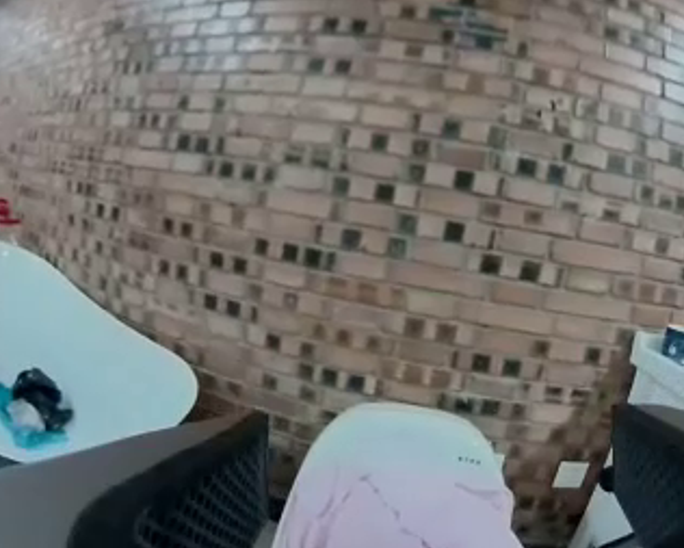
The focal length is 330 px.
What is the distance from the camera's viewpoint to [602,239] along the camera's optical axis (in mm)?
590

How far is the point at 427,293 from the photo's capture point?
74.6 cm

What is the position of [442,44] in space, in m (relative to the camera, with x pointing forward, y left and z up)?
(0.664, -0.213, 0.566)

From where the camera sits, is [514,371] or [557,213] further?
[514,371]

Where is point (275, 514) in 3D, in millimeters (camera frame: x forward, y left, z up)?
(989, 259, -778)

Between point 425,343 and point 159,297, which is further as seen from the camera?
point 159,297

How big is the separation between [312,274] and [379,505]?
529 millimetres

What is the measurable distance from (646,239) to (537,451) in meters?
0.63

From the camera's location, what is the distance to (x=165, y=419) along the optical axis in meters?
0.71

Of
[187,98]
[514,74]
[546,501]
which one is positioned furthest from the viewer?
[187,98]

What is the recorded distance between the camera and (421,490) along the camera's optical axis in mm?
510

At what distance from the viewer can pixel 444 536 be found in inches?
15.89

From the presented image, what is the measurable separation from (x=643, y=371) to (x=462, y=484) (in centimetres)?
51.7

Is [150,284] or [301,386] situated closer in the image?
[301,386]

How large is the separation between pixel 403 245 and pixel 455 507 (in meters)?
0.55

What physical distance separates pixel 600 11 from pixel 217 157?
1.11m

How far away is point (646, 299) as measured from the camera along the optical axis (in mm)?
565

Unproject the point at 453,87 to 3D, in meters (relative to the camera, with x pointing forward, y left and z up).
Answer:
(0.669, -0.241, 0.445)

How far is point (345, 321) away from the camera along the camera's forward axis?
2.698 ft

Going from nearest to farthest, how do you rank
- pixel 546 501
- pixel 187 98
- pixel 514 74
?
pixel 514 74 < pixel 546 501 < pixel 187 98

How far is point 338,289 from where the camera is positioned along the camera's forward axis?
81.7 centimetres

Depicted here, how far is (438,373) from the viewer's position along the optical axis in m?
0.76

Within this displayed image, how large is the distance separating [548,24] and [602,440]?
1.13 m
